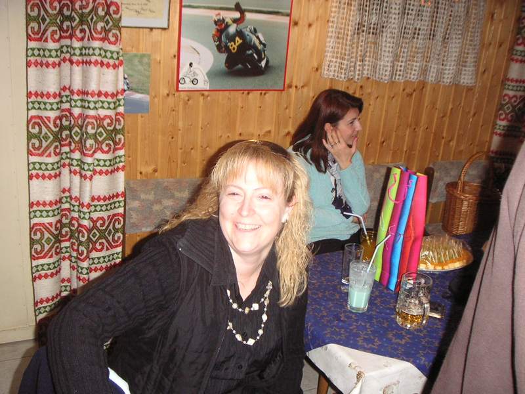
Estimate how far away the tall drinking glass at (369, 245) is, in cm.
194.0
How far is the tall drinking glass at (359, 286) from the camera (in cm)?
166.2
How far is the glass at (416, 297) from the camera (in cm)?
161.3
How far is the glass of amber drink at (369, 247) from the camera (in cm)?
194.0
